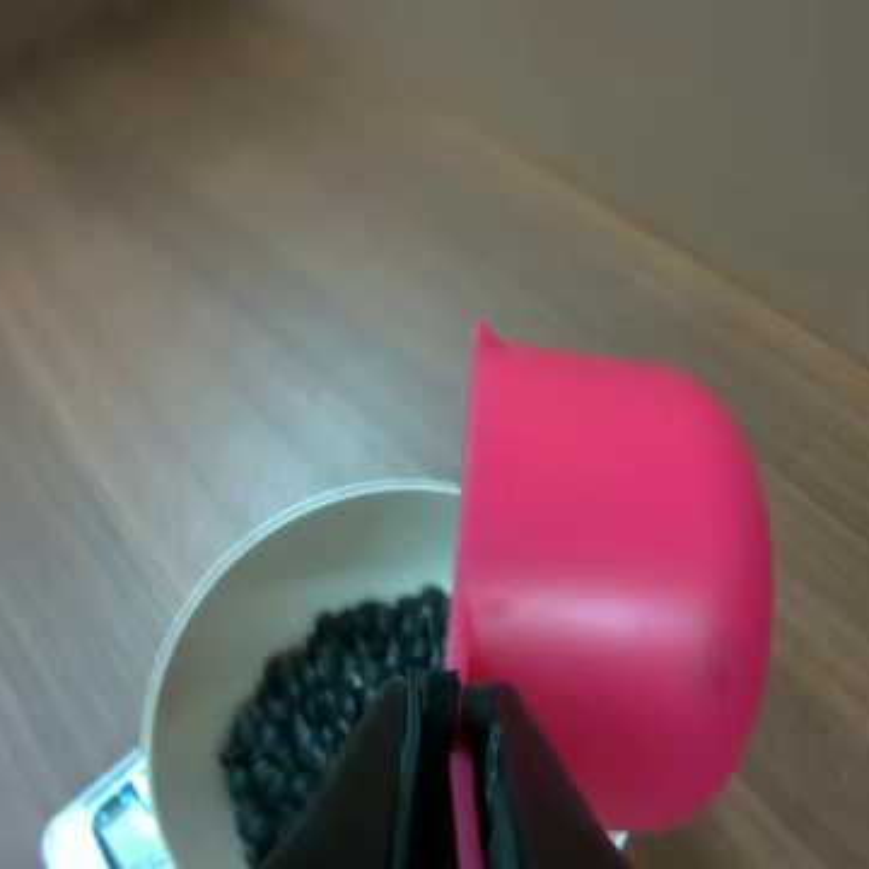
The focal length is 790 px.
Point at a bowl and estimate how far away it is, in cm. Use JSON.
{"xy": [356, 546], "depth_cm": 32.2}
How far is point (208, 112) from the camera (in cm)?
66.4
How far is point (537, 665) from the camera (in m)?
0.111
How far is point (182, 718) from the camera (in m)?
0.275
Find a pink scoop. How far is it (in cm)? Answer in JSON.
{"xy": [614, 551], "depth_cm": 11.4}
